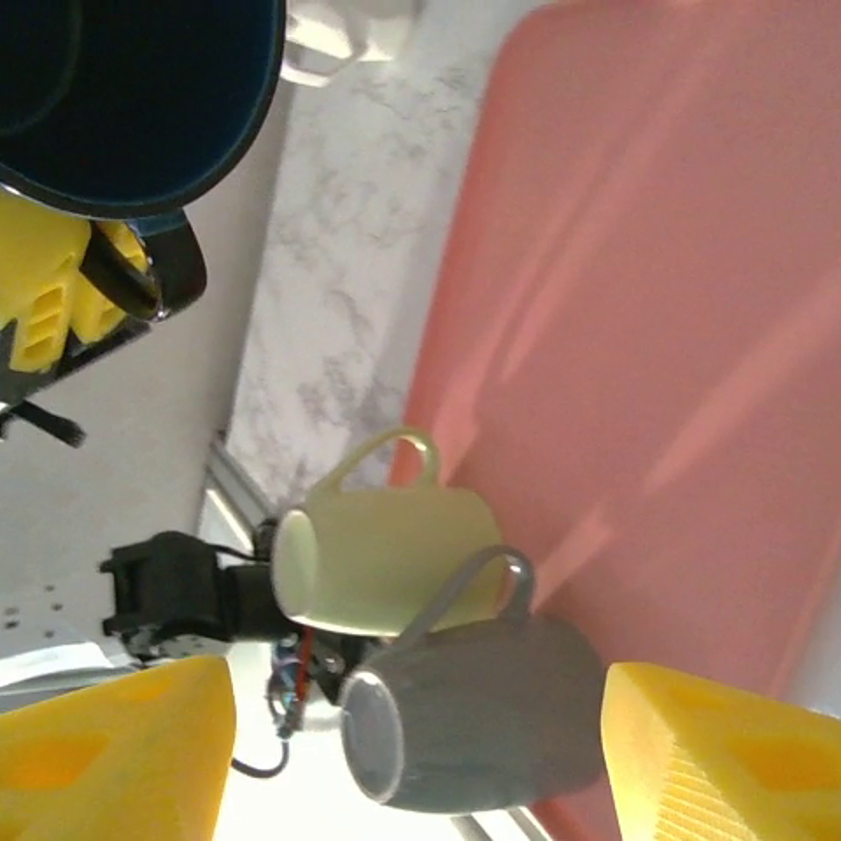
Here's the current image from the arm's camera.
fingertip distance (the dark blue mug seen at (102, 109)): 177mm.
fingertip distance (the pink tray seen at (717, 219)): 255mm.
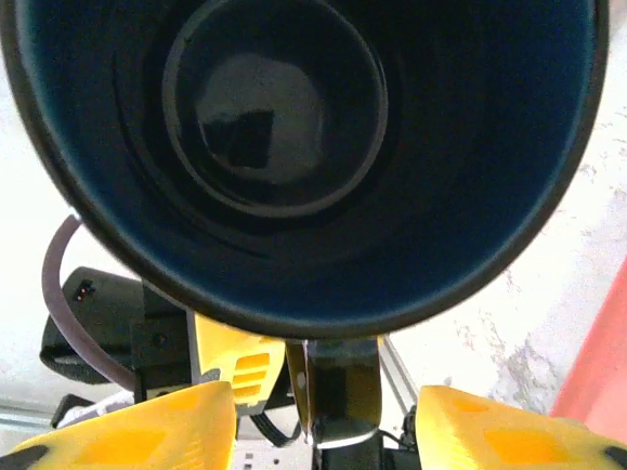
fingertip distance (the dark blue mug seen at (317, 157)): 67mm.
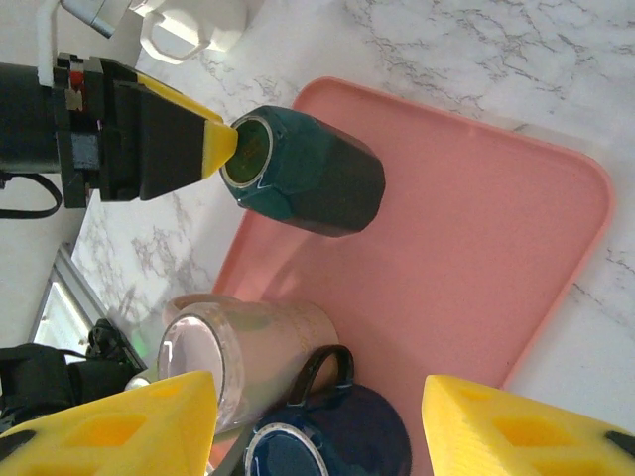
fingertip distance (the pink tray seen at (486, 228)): 209mm.
